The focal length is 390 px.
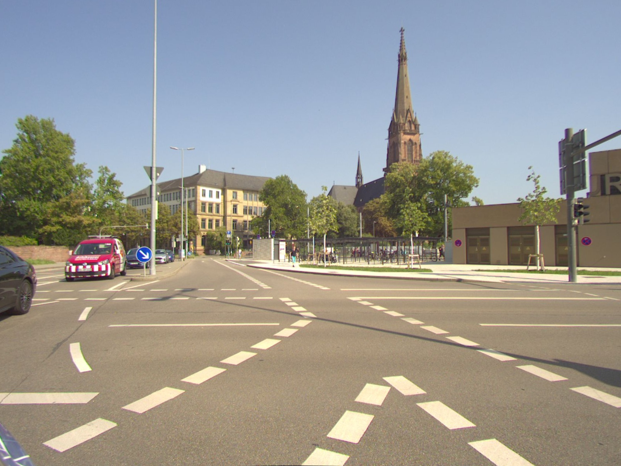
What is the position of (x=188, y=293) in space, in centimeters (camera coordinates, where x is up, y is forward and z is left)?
(-169, 1096, 348)

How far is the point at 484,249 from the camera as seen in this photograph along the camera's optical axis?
30.8 m

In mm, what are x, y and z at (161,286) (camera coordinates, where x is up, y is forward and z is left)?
(-1738, 12779, 4986)

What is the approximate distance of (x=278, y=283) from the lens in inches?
569

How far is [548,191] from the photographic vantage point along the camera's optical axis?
22399 millimetres

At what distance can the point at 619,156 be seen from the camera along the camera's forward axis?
25619 millimetres

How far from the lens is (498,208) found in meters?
30.0

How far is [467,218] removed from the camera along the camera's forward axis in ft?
103

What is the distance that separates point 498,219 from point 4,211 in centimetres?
8793

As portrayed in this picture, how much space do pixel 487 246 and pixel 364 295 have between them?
23603mm

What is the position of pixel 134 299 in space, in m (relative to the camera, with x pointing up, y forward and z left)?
(-1.64, 9.67, 4.46)

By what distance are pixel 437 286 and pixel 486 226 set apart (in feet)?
63.4

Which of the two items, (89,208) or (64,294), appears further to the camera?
(89,208)

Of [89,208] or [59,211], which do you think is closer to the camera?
[59,211]

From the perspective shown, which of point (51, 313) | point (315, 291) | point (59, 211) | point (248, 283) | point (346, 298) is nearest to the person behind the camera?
point (51, 313)

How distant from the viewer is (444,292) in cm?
1145

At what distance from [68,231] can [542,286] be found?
2466 inches

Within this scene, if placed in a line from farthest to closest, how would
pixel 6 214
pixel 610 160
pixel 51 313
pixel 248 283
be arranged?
pixel 6 214 > pixel 610 160 > pixel 248 283 > pixel 51 313

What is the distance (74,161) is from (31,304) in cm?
6256

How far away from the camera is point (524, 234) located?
95.7ft

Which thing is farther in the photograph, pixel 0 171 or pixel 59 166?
pixel 0 171

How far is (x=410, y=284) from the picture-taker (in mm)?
14329

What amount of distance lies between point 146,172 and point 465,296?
1327 centimetres
